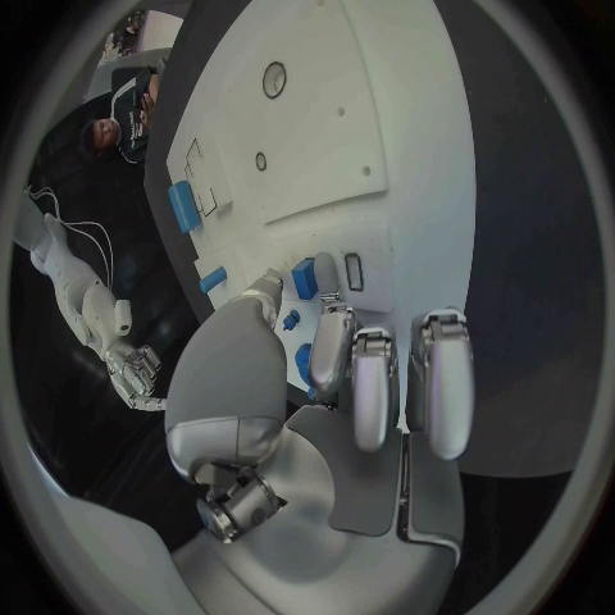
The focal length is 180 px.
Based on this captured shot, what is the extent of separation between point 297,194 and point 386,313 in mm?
98

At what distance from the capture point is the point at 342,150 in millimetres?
84

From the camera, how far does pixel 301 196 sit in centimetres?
11.4

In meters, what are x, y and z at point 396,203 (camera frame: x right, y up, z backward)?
(0.051, 0.049, -0.088)

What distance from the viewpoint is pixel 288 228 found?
14.3 centimetres

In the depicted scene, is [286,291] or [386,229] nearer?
[386,229]

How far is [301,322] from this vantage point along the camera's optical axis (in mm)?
198

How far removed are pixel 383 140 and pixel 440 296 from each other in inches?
3.38

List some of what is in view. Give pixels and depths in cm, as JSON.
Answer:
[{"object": "small blue block", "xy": [303, 277], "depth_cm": 12.8}]

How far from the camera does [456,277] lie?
8.6cm

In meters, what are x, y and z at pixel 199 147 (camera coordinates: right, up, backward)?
(-0.112, 0.129, -0.125)

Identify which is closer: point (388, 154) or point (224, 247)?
point (388, 154)

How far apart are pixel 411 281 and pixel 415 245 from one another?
0.021 m

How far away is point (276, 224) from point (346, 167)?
8.1 cm

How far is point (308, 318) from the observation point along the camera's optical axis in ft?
0.617

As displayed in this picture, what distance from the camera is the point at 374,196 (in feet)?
0.308

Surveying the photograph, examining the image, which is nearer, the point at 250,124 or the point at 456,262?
the point at 456,262

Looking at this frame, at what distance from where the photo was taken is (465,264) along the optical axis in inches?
3.10
